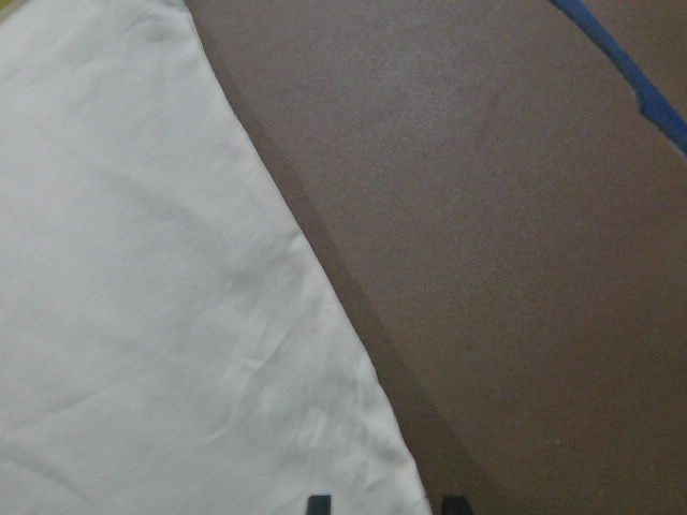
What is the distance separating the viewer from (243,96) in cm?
23.0

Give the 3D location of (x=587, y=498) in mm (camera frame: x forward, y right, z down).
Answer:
(149, 73, 73)

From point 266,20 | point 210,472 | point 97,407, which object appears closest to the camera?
point 210,472

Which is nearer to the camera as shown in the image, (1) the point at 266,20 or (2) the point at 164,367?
(2) the point at 164,367

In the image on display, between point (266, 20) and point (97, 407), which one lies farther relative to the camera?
point (266, 20)

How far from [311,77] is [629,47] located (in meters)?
0.13

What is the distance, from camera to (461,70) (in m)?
0.20

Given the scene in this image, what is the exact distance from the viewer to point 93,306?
0.706 ft

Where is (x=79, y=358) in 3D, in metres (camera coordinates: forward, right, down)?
(0.209, -0.112, 0.043)

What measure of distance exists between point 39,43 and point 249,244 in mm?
189

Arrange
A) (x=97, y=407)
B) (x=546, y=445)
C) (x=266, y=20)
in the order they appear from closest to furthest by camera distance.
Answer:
(x=546, y=445) < (x=97, y=407) < (x=266, y=20)

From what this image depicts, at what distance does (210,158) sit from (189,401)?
0.341 feet

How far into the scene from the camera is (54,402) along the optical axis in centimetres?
20.6

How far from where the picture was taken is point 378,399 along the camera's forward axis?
167 mm

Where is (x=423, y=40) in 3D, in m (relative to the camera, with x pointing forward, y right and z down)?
(0.213, 0.034, -0.093)

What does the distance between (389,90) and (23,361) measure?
19.7 centimetres

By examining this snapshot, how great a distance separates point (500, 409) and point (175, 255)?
142 millimetres

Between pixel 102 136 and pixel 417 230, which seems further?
pixel 102 136

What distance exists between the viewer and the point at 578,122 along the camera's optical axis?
0.18 meters

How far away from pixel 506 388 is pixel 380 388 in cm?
4.1

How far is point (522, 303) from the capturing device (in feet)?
0.56

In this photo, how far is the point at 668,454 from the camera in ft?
0.48

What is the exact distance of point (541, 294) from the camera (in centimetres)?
17.0
